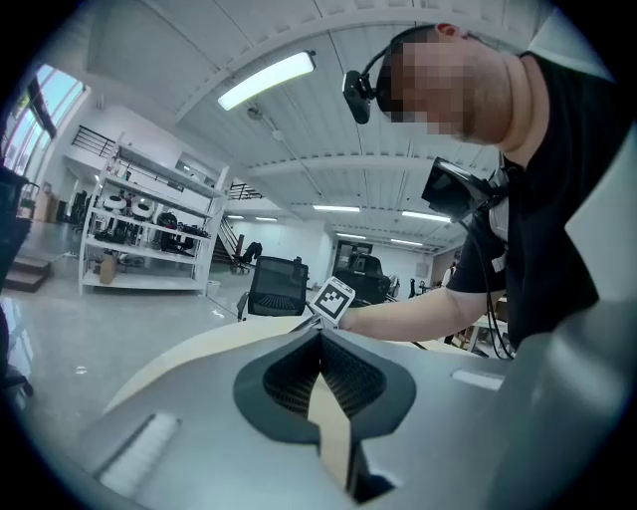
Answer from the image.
In this picture, how far from the camera is the spot at pixel [329, 265] (meters)? Return JSON.
=> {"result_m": 4.95}
What's the extra depth of the spot at pixel [183, 217] beyond the spot at pixel [302, 171] (meters)? Return JSON.
=> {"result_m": 1.67}
Do you think the spot at pixel [274, 248] or the spot at pixel [301, 182] is closer to the camera? Return JSON.
=> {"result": "spot at pixel [301, 182]"}
Depth of the spot at pixel [245, 289] from the viewer (meters)? Return JSON.
=> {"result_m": 3.29}
The spot at pixel [195, 235] — depth (meters)? Return JSON.
=> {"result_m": 2.01}
Work out how far the spot at pixel [245, 289] is from the spot at pixel [274, 248]. Give it in meters. Return JSON.
=> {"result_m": 2.02}
